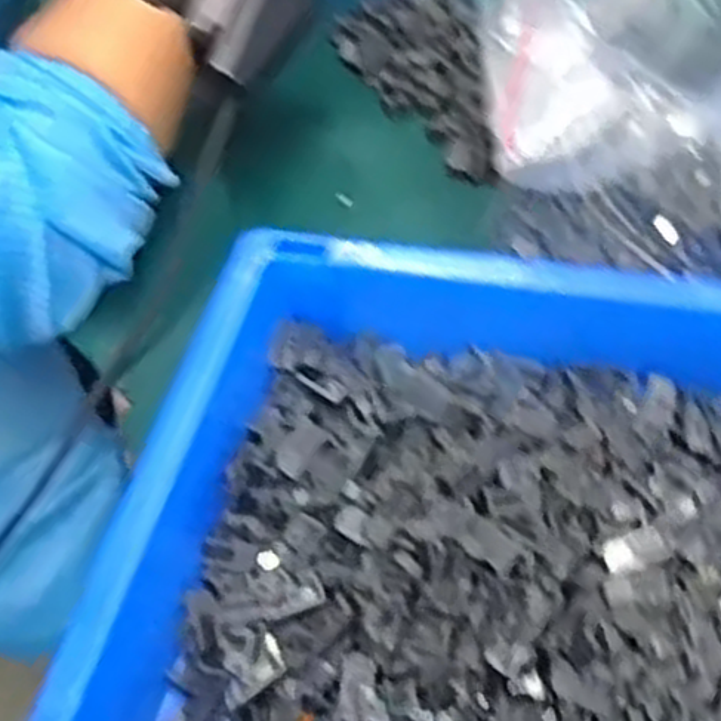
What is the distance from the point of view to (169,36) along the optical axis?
50.7 centimetres

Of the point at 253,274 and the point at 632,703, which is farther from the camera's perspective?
the point at 253,274

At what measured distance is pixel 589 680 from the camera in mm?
328

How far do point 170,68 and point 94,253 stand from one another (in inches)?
3.70

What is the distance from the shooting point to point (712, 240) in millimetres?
380

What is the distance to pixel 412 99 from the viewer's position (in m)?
0.574

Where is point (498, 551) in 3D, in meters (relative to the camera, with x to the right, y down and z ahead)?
(0.046, 0.063, 0.352)

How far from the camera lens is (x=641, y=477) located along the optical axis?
14.66 inches

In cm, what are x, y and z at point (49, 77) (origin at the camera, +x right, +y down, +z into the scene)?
(-12.9, -12.0, 47.8)

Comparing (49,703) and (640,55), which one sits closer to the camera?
(49,703)

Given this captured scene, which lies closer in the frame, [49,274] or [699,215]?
[699,215]

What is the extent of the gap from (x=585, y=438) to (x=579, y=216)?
3.37 inches

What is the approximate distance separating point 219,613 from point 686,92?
0.245m

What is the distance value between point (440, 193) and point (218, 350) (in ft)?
0.629

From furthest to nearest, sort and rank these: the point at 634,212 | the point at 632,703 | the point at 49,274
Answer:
1. the point at 49,274
2. the point at 634,212
3. the point at 632,703

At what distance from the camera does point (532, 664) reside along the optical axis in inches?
13.46

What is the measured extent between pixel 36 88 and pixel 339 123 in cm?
15.4

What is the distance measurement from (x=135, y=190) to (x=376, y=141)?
13.2cm

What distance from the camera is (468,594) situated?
357mm

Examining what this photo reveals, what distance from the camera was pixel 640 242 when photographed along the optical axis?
1.313 feet

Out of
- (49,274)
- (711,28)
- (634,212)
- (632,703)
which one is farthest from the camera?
(49,274)

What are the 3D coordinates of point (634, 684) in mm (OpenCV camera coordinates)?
(84, 99, 323)

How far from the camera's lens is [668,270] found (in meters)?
0.396
